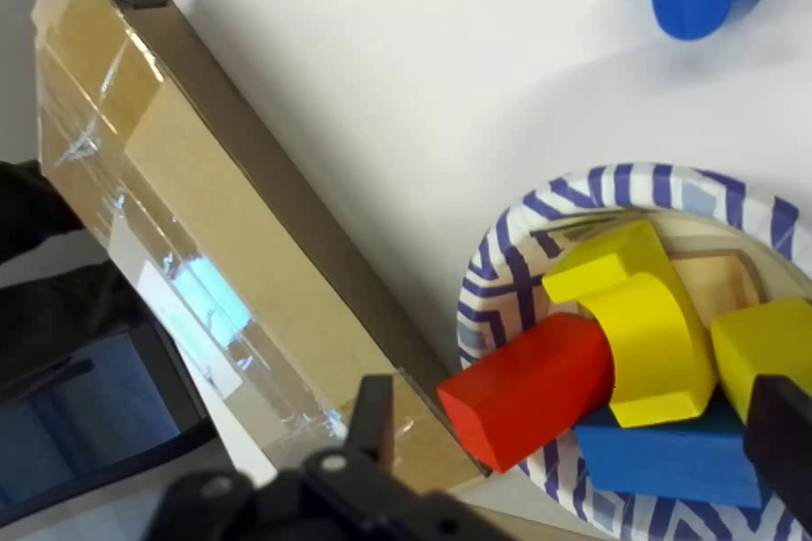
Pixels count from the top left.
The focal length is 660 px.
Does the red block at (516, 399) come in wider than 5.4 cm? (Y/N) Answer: N
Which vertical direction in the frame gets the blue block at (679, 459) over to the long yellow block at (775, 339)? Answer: up
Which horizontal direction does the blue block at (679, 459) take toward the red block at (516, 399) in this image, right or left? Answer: left
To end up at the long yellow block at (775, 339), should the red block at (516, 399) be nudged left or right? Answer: right
